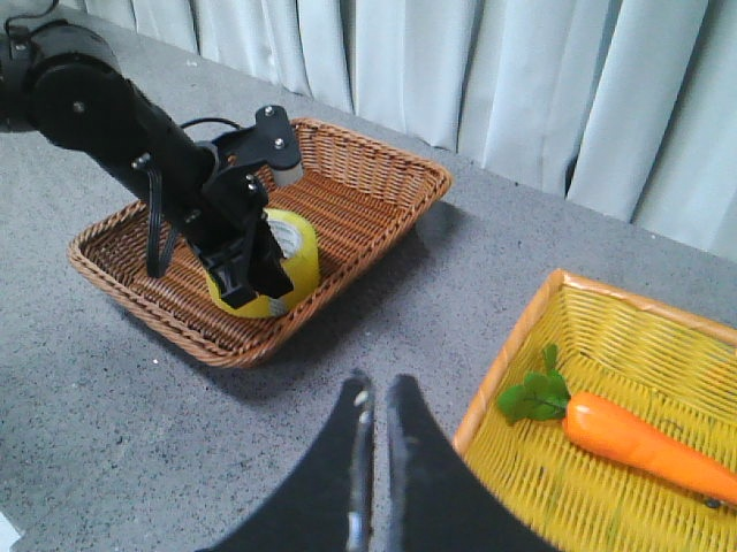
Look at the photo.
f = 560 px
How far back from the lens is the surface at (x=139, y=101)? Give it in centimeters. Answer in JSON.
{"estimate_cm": 33.5}

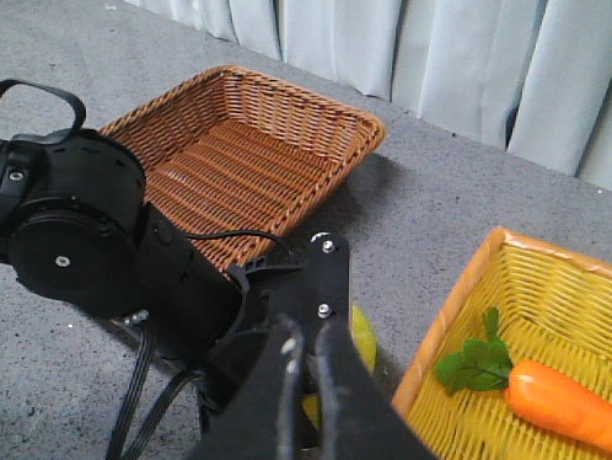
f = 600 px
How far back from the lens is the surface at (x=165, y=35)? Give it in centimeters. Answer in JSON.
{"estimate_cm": 90.1}

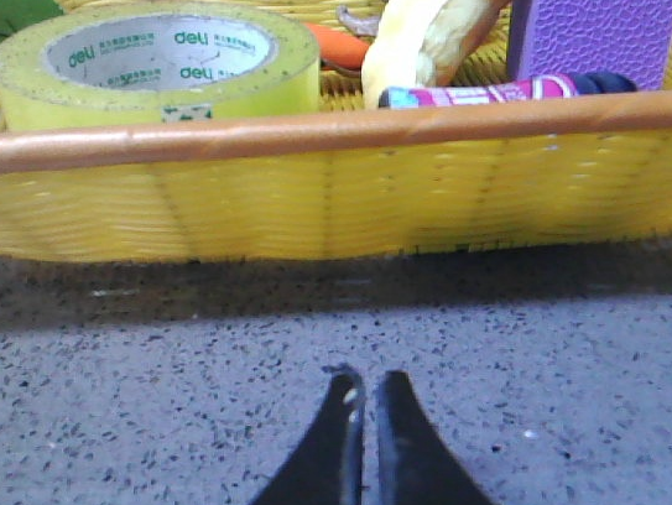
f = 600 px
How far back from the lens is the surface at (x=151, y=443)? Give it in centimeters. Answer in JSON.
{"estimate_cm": 15.7}

